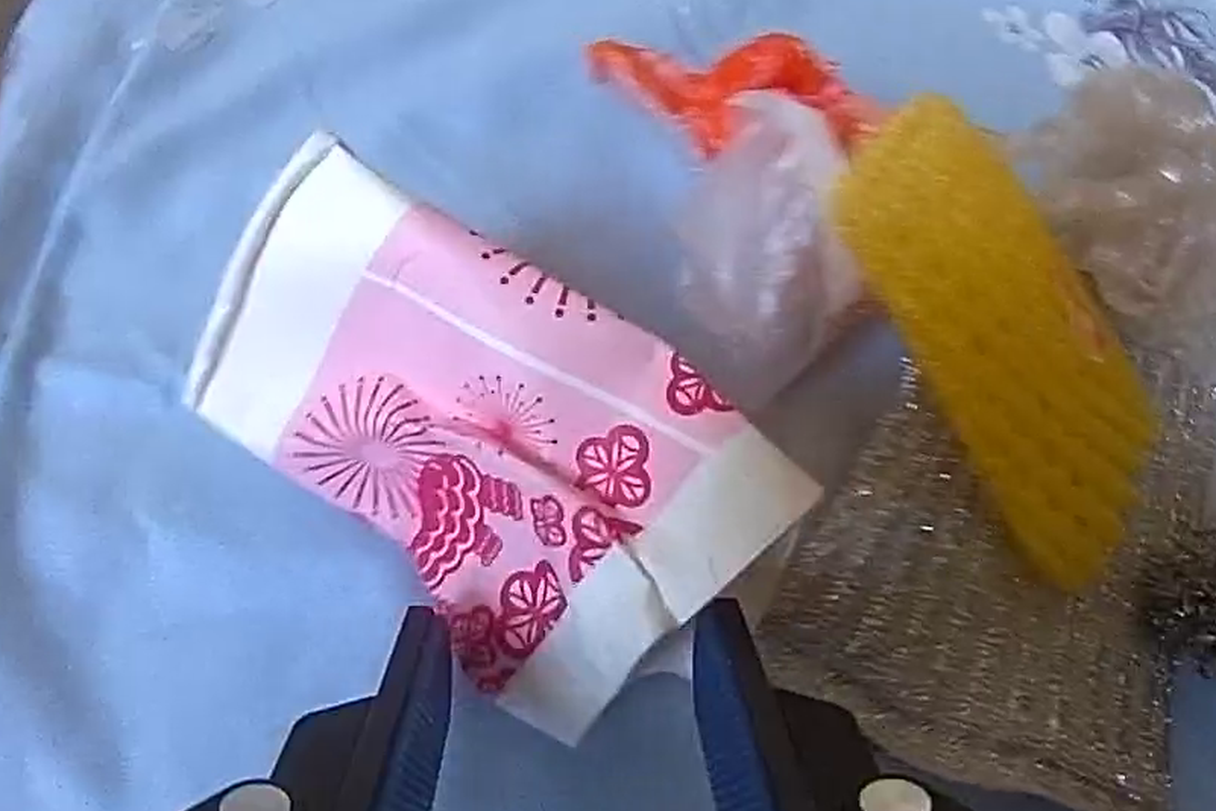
Question: what is distance of the blue floral cloth to the camera
Answer: 12.6cm

Question: what is distance of the pink-print paper cup to the camera
Answer: 12.4cm

Question: Can you estimate how long the pink-print paper cup is?
Answer: 8.2cm

